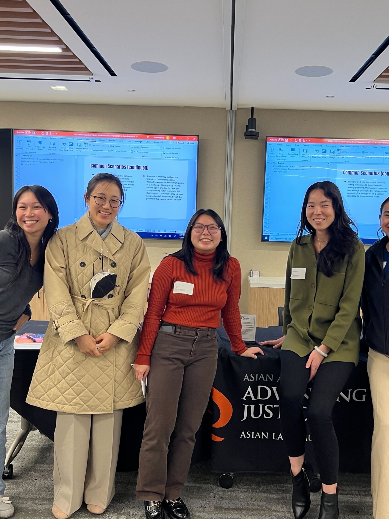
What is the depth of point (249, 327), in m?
2.590
